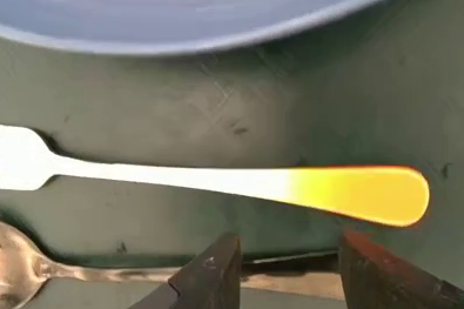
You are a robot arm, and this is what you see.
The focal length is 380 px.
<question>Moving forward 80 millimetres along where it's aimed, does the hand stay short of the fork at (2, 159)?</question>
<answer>Nope</answer>
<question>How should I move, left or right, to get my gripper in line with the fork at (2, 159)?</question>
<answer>Left</answer>
